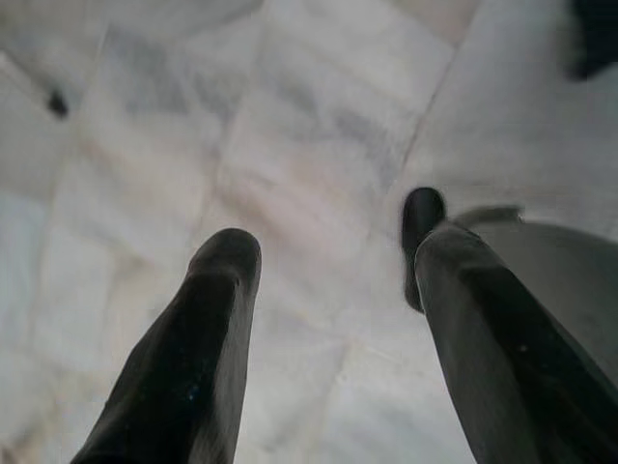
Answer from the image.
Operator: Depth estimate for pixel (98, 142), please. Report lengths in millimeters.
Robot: 650
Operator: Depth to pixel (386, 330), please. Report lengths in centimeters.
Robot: 62.4
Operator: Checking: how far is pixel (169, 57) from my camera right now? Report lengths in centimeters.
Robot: 61.7
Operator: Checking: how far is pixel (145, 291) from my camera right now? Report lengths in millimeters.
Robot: 666
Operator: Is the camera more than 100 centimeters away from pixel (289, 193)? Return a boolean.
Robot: False
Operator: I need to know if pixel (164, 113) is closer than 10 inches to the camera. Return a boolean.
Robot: False
